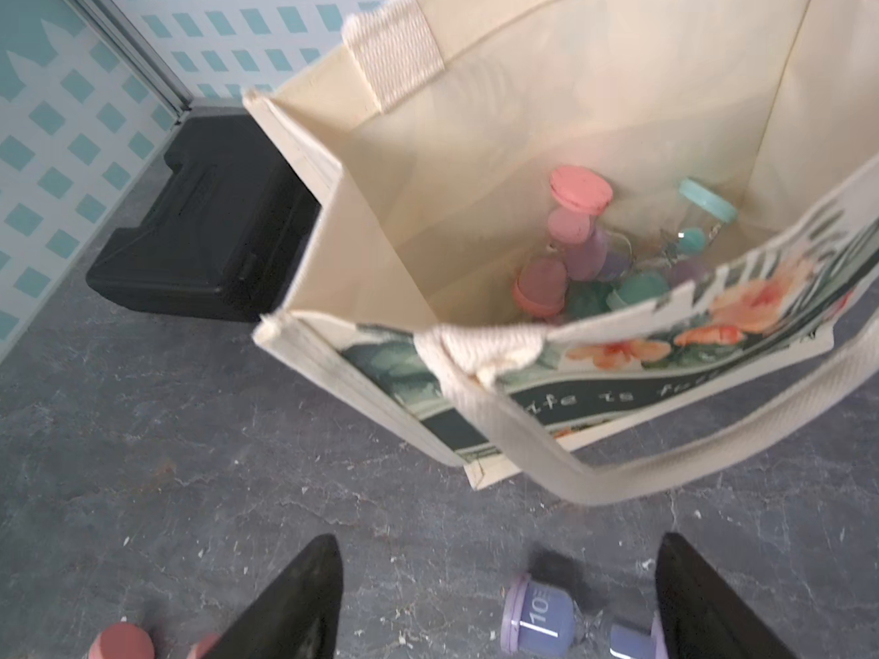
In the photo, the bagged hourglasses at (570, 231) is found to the right of the gripper.
